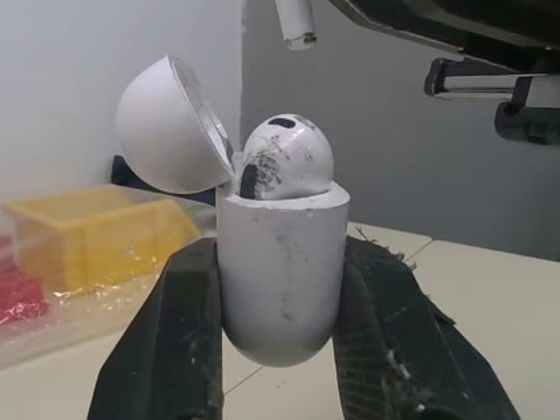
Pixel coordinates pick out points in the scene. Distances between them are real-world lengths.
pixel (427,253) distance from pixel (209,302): 0.66 meters
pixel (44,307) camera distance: 0.42 meters
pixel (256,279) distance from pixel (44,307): 0.40 meters
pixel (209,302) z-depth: 0.07 meters
